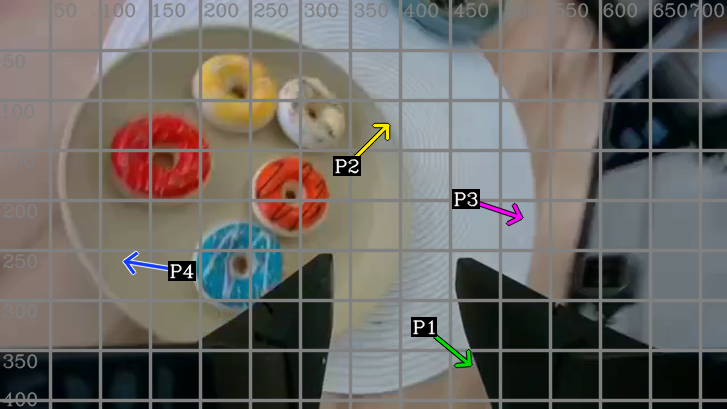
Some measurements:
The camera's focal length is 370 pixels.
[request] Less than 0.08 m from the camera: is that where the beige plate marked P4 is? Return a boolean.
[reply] false
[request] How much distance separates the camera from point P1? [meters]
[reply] The depth is 0.297 m.
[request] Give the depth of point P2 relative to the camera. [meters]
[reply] That's 0.276 m.
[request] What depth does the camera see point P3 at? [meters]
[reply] About 0.371 m from the camera.
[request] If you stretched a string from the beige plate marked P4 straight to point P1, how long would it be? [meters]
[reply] Around 0.254 m.
